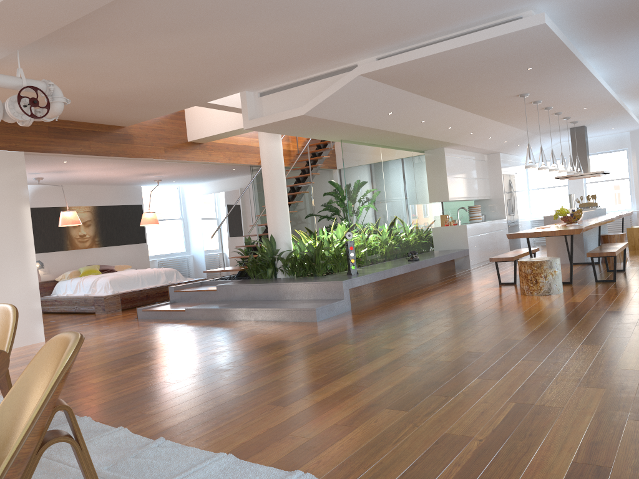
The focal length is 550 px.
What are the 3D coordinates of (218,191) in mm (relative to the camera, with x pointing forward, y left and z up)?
(12726, 2332, 1098)

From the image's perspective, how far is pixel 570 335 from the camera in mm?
4273

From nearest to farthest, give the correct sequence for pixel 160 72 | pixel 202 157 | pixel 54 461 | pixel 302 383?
pixel 54 461 → pixel 302 383 → pixel 160 72 → pixel 202 157

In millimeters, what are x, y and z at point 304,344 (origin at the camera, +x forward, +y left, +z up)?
(4926, 136, -936)

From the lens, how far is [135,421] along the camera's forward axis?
3242mm

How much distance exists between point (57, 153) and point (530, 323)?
19.0 ft

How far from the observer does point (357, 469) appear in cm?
230

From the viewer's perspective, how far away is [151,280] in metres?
9.86

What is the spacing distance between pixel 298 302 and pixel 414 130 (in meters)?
3.26

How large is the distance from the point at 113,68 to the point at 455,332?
3962 mm

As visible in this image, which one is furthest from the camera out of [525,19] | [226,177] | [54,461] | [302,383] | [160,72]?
[226,177]

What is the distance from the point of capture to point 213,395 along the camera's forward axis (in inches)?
142

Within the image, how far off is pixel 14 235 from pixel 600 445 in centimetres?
630

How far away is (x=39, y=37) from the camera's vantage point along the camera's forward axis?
408 centimetres

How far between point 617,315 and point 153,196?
1042cm

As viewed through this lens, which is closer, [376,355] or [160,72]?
[376,355]

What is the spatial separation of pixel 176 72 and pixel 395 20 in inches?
87.6

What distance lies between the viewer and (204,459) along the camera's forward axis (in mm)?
2566

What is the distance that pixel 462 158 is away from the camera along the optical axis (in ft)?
36.0

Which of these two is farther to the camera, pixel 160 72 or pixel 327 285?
pixel 327 285

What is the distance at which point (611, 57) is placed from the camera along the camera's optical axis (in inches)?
262

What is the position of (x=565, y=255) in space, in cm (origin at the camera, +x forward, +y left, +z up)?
(936, -416, -27)

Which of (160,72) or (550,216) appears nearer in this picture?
(160,72)
